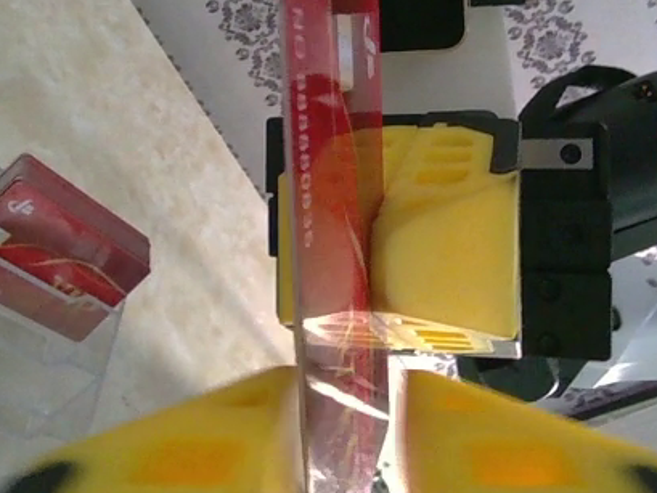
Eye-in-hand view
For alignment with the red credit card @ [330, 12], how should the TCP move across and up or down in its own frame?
It's 3 millimetres to the left and 54 millimetres up.
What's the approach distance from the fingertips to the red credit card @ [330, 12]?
Something like 14 millimetres.
